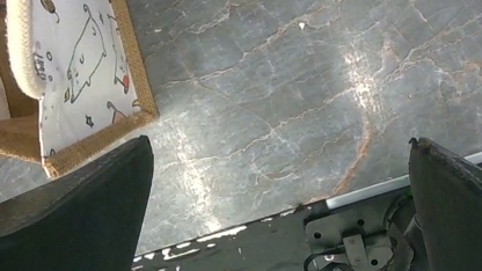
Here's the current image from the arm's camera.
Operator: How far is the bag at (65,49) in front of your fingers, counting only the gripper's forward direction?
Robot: 4.6 inches.
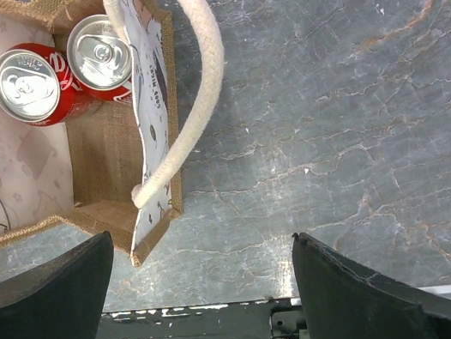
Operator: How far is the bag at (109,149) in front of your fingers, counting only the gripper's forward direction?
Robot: 8.3 inches.
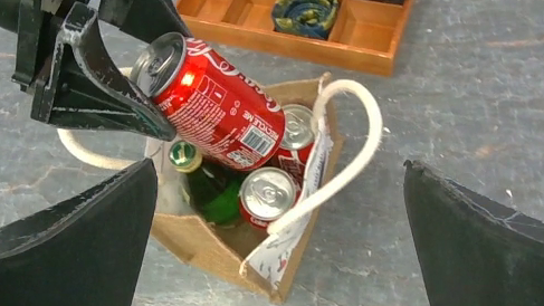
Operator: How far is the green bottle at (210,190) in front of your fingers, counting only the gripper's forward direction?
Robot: 5.5 inches.
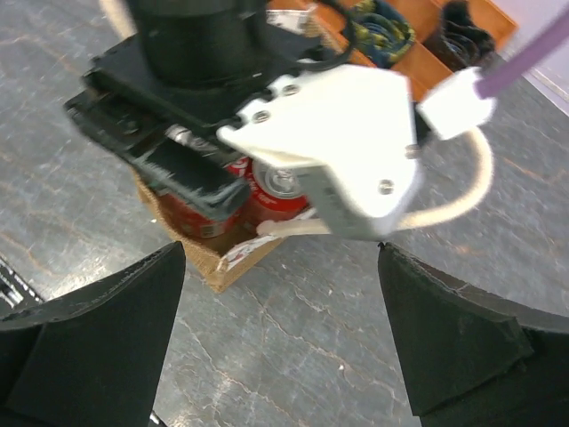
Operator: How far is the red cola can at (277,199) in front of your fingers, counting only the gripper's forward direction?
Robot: 4.2 inches.
